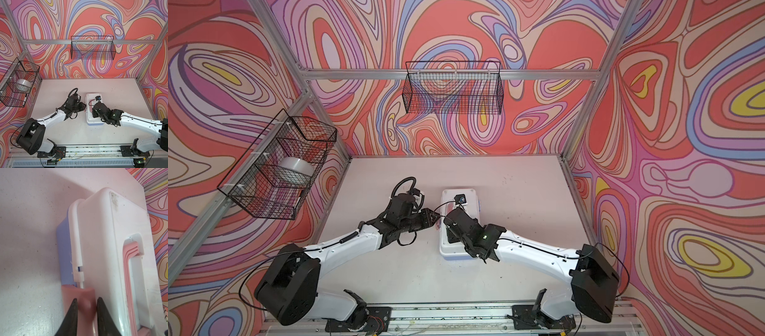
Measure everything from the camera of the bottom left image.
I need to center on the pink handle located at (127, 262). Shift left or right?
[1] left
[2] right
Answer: [2]
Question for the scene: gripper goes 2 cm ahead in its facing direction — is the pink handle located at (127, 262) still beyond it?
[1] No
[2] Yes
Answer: [2]
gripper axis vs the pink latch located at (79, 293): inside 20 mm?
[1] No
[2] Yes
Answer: [2]
